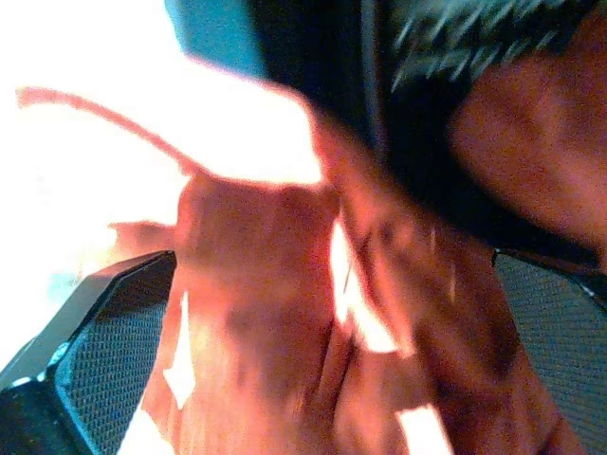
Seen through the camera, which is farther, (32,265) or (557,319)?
(32,265)

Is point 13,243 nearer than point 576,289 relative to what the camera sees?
No

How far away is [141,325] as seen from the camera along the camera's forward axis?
92mm

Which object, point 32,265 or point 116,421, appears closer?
point 116,421

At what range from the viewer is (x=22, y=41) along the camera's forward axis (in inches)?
5.78

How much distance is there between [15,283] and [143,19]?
11.8 centimetres

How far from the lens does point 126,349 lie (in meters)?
0.084

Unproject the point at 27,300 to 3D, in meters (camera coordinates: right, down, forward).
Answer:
(-0.114, 0.031, 0.153)

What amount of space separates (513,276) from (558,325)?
1.8 centimetres

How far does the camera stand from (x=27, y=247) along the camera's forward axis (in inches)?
6.17

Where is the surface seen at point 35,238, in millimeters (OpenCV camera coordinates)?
(-115, 5, 158)

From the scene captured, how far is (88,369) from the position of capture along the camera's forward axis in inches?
2.78

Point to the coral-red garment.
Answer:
(285, 313)

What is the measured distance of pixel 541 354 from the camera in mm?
86

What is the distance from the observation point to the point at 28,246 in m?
0.157

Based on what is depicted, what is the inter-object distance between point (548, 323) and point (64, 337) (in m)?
0.100

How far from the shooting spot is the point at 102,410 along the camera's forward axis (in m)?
0.074

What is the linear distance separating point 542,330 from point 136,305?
96 millimetres
